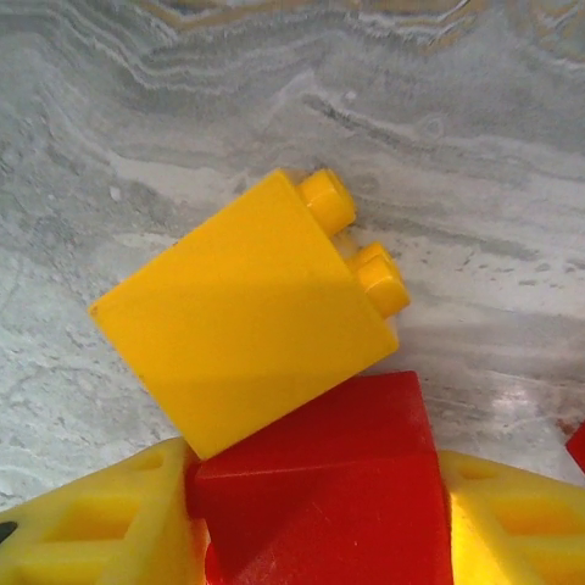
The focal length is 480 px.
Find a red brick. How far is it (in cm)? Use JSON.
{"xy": [323, 477], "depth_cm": 7.3}
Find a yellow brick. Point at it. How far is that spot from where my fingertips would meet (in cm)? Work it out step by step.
Where the fingertips would meet: pixel (317, 473), depth: about 9.3 cm
Yellow brick: pixel (250, 322), depth: about 7.0 cm
Forward = object depth - fingertip depth = 7.0 - 9.3 = -2.3 cm
Right of the fingertips: about -1.0 cm
Down from the fingertips: about -3.1 cm
Distance = sqrt(forward^2 + right^2 + down^2) = sqrt((-2.3)^2 + (-1.0)^2 + (-3.1)^2) = 4.0 cm
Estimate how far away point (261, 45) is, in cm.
9.2
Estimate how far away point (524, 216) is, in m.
0.094
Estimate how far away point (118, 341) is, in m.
0.073
